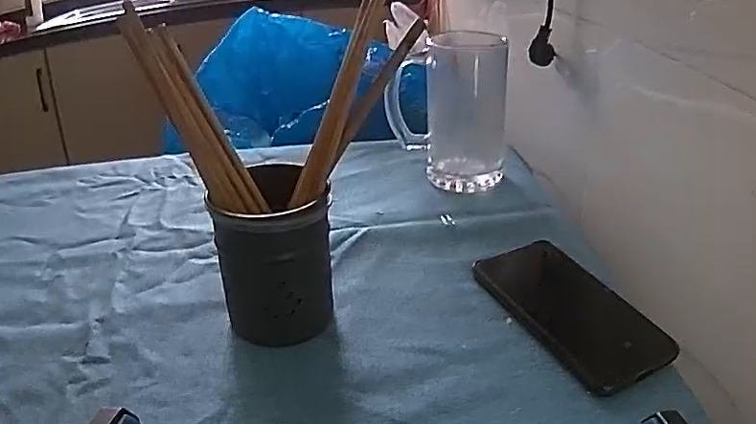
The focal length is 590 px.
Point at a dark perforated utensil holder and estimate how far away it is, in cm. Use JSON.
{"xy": [274, 259], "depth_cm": 35.5}
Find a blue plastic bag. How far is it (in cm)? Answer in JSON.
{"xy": [268, 74], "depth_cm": 90.8}
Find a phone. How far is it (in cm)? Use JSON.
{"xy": [599, 338], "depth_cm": 37.8}
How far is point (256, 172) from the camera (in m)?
0.401
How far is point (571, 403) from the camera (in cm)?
33.9
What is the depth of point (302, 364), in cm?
37.5
